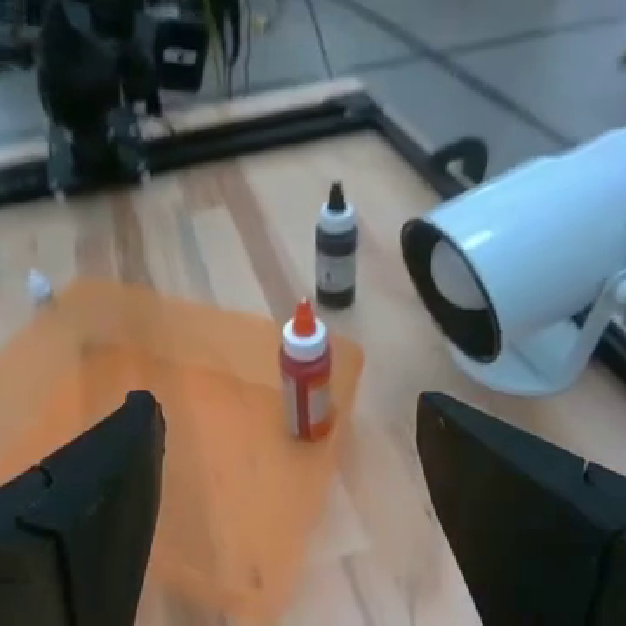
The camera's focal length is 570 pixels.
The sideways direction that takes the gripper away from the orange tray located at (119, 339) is right.
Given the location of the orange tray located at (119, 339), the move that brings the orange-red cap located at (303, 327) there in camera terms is 15 cm to the left, 1 cm down and 15 cm forward.
